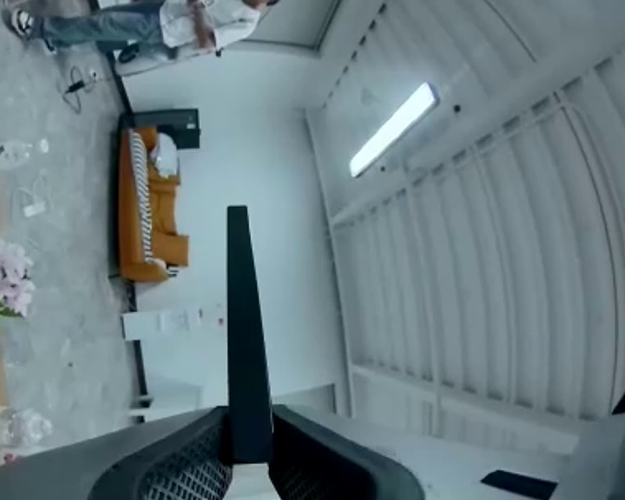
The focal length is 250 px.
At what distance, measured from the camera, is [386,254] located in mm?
2813

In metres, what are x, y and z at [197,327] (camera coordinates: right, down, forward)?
(-1.212, 0.826, 2.375)

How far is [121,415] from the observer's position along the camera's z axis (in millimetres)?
1518

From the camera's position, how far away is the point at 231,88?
3.024 m

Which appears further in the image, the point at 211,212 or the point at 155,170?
the point at 211,212

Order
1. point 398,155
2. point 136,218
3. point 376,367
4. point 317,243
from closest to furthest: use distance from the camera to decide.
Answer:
point 136,218 → point 398,155 → point 376,367 → point 317,243

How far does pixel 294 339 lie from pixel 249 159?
251.2 cm

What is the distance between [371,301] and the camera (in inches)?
120.49

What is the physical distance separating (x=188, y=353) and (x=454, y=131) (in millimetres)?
3264

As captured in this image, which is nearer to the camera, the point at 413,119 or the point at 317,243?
the point at 413,119

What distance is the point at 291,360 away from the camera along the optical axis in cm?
297.5

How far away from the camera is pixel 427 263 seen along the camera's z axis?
2.281 metres

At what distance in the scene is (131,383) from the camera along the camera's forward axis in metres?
1.935

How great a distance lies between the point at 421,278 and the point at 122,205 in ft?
9.753

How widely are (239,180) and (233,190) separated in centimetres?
17.6

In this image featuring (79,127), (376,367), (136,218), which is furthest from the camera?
(376,367)

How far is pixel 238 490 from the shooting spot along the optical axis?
2364 mm

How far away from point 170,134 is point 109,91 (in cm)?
90.2

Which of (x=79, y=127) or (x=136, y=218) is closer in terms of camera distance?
(x=79, y=127)

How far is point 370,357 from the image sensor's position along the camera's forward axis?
10.119 feet

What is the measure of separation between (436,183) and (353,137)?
142.9 centimetres

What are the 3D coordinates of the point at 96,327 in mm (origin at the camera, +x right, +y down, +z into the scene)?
(-1703, 593, 1443)

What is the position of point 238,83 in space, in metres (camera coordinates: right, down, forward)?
(-0.857, -2.250, 2.977)
